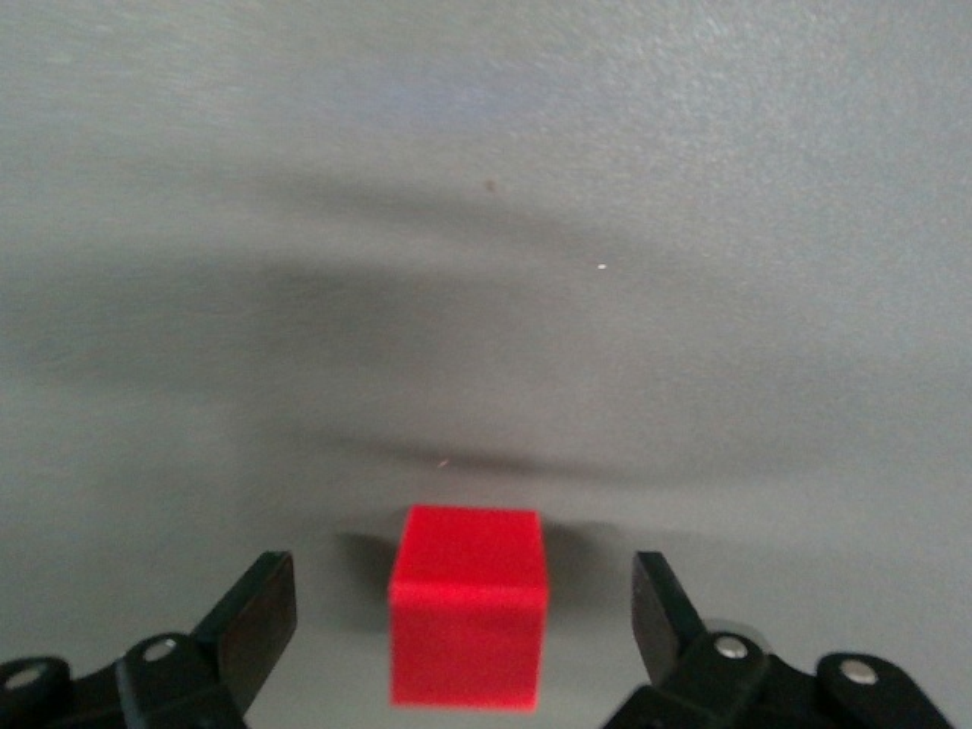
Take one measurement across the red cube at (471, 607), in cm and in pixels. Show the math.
Actual span ≈ 3.4 cm
Opposite edges: (389, 604), (545, 611)
Span in pixels = sqrt((545 - 389)^2 + (611 - 604)^2) = 156 px
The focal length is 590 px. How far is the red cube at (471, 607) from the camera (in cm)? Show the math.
Depth = focal length * actual span / span in pixels = 590 * 3.4 / 156 = 12.9 cm
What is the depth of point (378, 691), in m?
0.18
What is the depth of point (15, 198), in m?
0.14
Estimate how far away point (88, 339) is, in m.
0.15
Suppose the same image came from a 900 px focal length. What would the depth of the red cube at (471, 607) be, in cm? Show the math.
Depth = focal length * actual span / span in pixels = 900 * 3.4 / 156 = 19.6 cm
